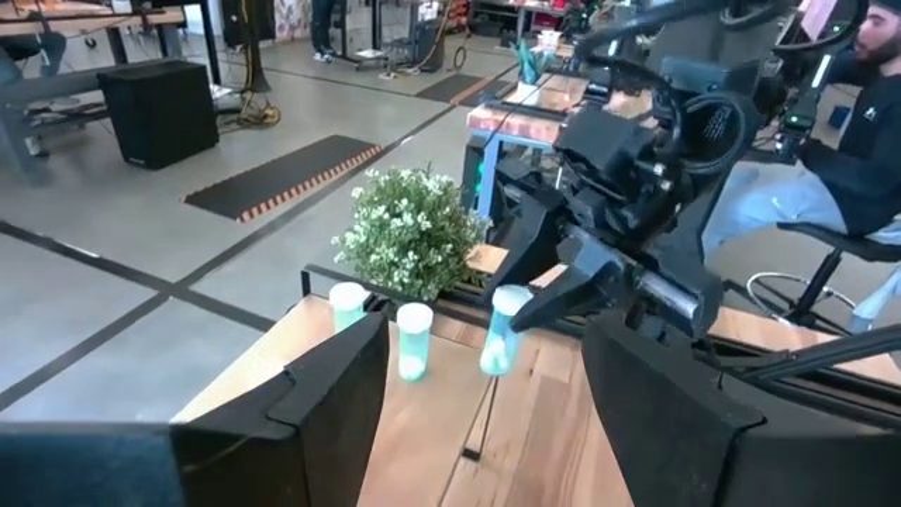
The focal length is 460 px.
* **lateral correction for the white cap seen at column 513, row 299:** Right.
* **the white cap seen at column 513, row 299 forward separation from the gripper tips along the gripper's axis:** 17 centimetres.
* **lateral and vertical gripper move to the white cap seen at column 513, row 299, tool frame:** 3 centimetres to the right / 7 centimetres down.
